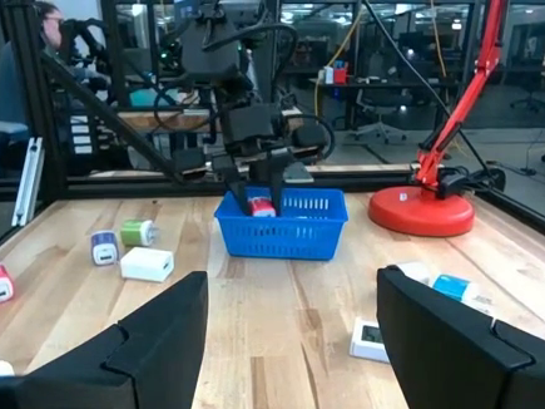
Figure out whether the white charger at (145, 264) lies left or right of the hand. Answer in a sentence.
Relative to the end effector, the white charger at (145, 264) falls on the left.
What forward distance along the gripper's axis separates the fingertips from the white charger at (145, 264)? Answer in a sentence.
Measured along the approach axis, the fingertips are short of the white charger at (145, 264) by 30.1 centimeters.
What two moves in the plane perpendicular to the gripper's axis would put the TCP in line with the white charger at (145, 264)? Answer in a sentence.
The in-plane displacement from the gripper axis to the white charger at (145, 264) amounts to 13.7 centimeters to the left and 14.1 centimeters down.
